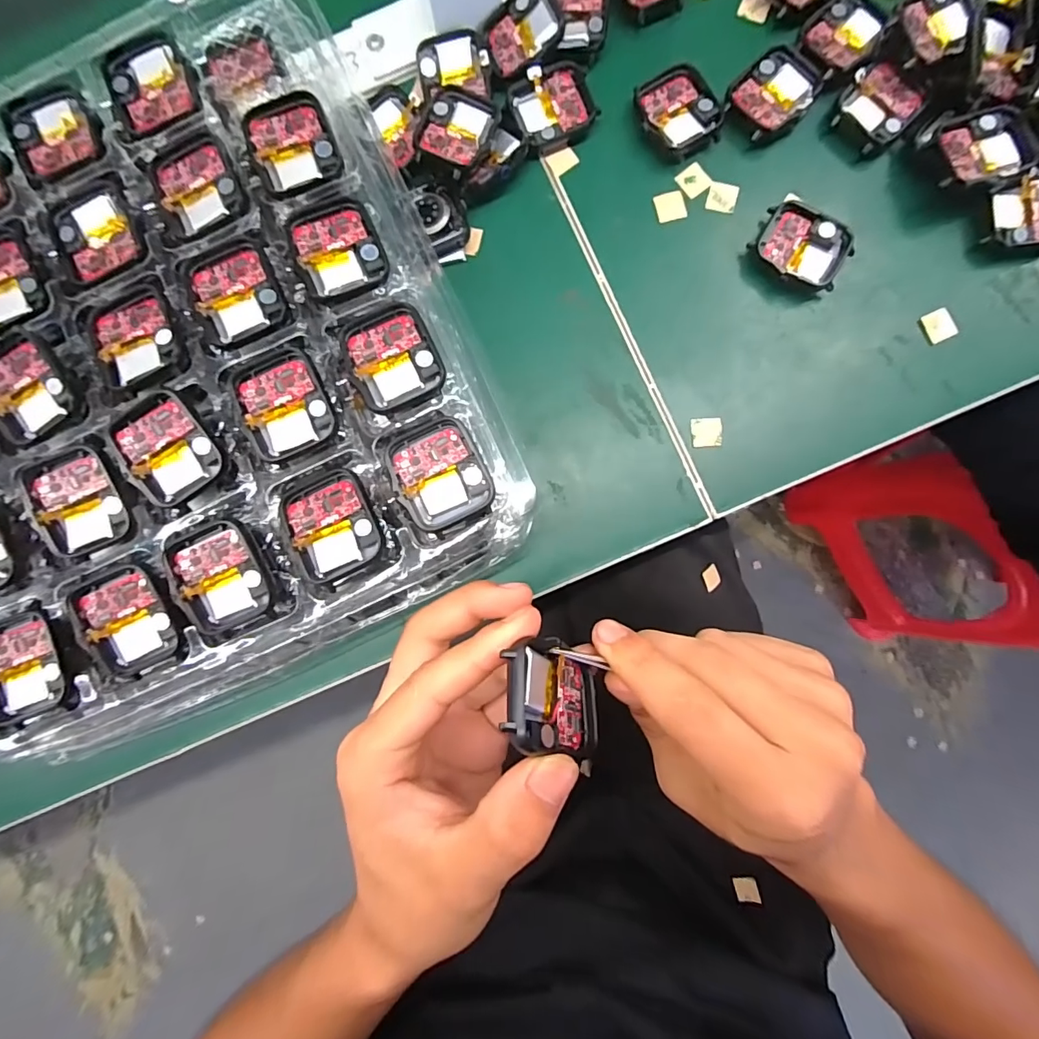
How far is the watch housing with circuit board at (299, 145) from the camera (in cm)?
21.7
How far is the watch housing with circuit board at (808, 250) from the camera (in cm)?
25.4
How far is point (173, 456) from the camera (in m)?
0.200
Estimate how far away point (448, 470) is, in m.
0.201
